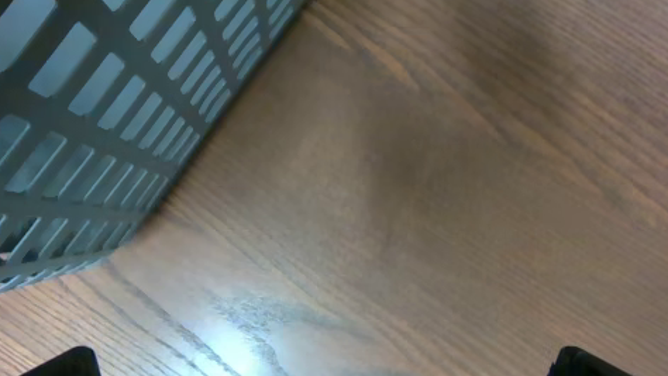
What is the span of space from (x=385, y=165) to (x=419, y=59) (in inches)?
3.51

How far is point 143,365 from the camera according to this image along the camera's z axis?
334 millimetres

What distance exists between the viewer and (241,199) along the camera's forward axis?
1.155 feet

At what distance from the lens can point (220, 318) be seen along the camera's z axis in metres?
0.34

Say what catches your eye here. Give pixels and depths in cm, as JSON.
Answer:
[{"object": "worktop", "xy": [501, 171], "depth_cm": 35.5}]

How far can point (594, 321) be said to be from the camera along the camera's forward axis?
0.34 m

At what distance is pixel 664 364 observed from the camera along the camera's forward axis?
0.33 meters

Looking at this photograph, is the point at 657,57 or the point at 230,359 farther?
the point at 657,57

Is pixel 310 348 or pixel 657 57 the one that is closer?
pixel 310 348

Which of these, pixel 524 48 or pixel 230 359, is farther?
pixel 524 48

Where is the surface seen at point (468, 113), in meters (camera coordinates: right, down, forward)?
(0.104, -0.058, 0.362)

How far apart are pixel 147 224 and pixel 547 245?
0.31 metres

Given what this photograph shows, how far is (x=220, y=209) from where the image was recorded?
0.35 metres

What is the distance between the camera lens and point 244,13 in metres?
0.25

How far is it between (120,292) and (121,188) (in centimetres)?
13.3

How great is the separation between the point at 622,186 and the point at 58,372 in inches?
15.19

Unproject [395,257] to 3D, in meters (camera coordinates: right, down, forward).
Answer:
(0.046, 0.052, 0.345)

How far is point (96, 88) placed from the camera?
16.9 cm
